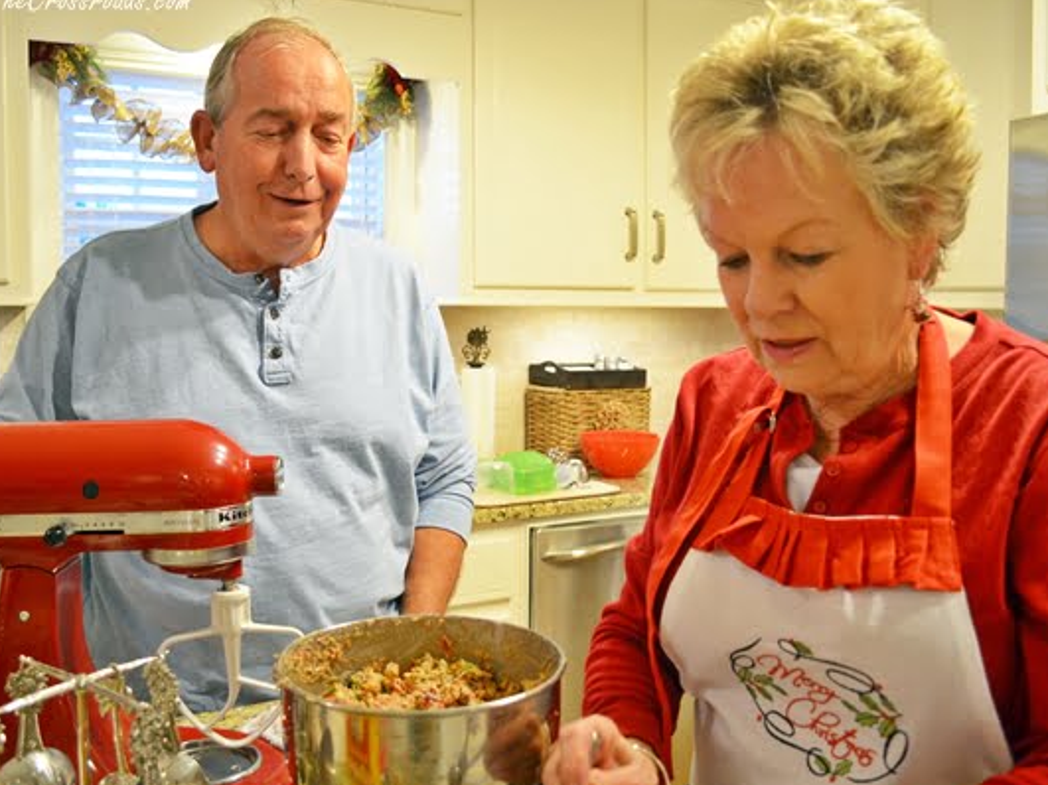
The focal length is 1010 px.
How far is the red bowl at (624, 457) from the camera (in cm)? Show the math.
Endpoints: (580, 447), (658, 447)
Real size ≈ 24.9 cm
Apparent size = 658 − 580 = 78 px
Distance from the camera = focal length × real size / apparent size = 1010 × 24.9 / 78 = 322.4 cm
